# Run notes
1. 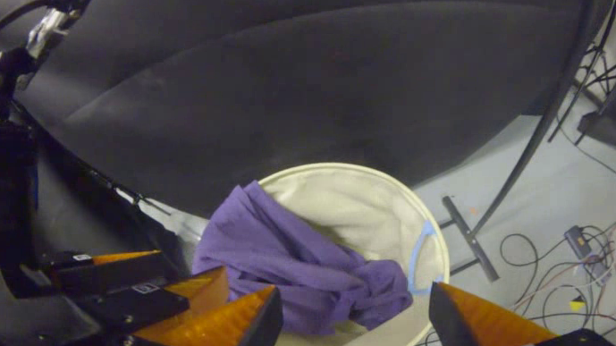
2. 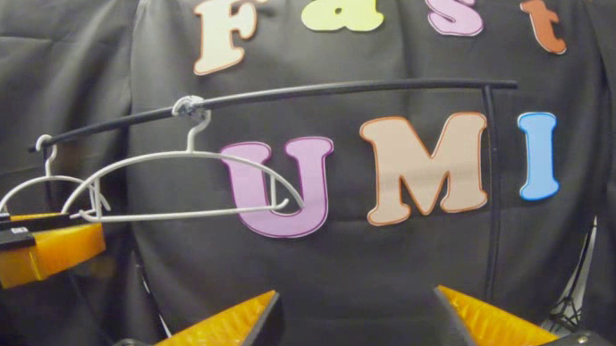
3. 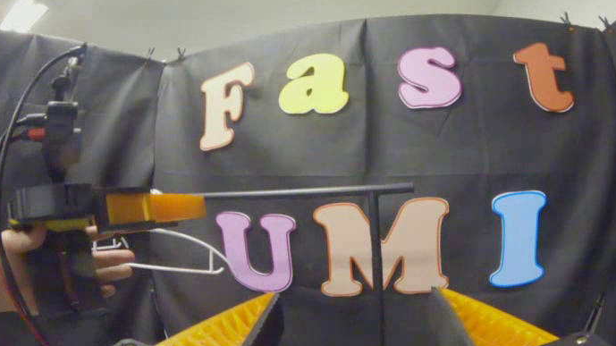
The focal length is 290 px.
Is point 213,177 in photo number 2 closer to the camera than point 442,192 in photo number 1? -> yes
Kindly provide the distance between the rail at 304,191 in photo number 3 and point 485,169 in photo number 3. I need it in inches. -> 20.5 inches
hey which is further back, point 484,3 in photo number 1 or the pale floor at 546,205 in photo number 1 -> the pale floor at 546,205 in photo number 1
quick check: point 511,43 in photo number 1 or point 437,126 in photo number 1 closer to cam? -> point 511,43 in photo number 1
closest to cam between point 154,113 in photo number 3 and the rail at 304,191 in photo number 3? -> the rail at 304,191 in photo number 3
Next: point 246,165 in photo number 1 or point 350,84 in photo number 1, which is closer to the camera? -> point 350,84 in photo number 1
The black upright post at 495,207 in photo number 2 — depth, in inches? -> 16.3 inches
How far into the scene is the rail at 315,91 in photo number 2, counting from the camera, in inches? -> 15.5 inches
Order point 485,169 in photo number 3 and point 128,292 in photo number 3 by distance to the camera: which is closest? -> point 485,169 in photo number 3
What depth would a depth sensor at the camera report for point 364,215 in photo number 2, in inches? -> 29.3 inches
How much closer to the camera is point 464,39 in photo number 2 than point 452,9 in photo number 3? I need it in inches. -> 42.2 inches
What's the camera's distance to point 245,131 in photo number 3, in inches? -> 37.6 inches
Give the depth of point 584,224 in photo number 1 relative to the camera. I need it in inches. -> 27.5 inches
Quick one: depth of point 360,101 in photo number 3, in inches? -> 32.8 inches
